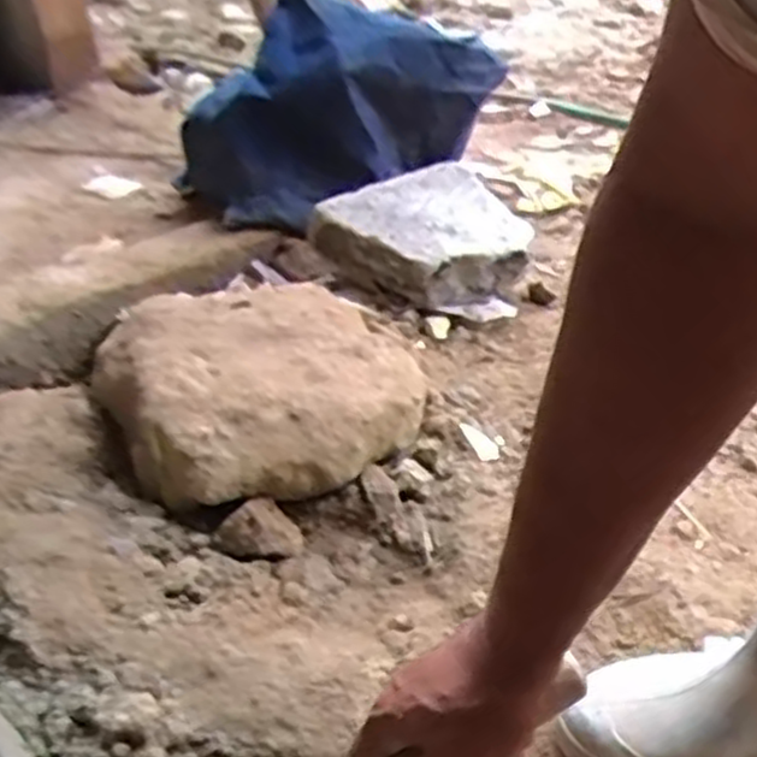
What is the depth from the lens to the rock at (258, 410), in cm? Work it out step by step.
Edge pixels: (101, 408), (426, 376)
Physical span across the view ≈ 35.3 cm
Span in the image = √((426 − 101)² + (408 − 376)²) = 327 px
Focal length ≈ 880 px
Distance from the camera = focal length × physical span / span in the image = 880 × 35.3 / 327 = 95.0 cm
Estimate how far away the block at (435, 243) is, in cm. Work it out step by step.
Edge pixels: (307, 236), (534, 236)
Physical span across the view ≈ 29.9 cm
Span in the image = 534 − 307 = 227 px
Distance from the camera = focal length × physical span / span in the image = 880 × 29.9 / 227 = 115.9 cm
